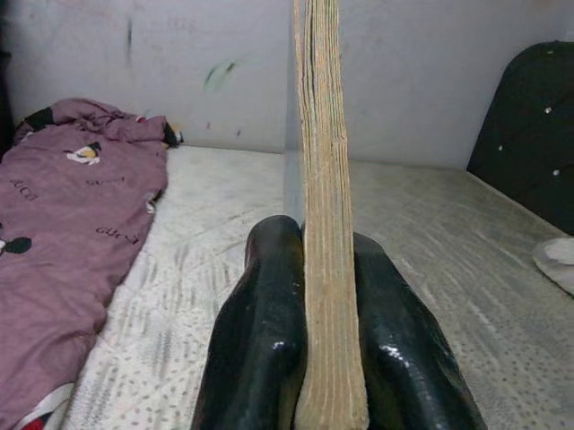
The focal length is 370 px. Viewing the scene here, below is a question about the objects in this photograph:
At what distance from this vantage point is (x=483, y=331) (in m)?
0.717

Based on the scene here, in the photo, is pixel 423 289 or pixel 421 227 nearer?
pixel 423 289

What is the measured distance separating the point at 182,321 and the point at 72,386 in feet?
0.596

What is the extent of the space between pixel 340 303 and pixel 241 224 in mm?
885

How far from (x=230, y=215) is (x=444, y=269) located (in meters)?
0.559

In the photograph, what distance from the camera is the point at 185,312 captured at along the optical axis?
64.4 cm

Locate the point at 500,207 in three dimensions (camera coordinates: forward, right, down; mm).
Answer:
(1320, 761, -22)

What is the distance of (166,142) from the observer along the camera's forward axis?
52.08 inches

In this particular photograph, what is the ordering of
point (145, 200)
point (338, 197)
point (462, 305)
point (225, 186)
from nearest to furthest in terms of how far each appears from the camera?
point (338, 197), point (462, 305), point (145, 200), point (225, 186)

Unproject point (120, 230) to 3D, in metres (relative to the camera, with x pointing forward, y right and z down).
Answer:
(0.804, -0.374, 0.038)

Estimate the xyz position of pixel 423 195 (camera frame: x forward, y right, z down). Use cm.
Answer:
(131.7, 48.2, -6.4)

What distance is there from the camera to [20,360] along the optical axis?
0.488 meters

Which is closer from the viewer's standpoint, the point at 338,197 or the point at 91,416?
the point at 338,197

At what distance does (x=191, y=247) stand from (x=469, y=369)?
59.6 centimetres

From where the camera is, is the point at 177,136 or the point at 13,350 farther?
the point at 177,136

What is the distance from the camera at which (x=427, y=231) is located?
106.2cm

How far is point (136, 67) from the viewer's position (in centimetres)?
127.6

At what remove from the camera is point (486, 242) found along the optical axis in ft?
3.489

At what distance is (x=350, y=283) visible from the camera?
6.7cm

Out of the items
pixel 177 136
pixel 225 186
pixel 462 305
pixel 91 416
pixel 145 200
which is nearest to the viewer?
pixel 91 416

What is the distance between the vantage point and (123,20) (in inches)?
47.47

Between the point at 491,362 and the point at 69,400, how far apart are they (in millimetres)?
668

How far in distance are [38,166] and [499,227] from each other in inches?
54.07
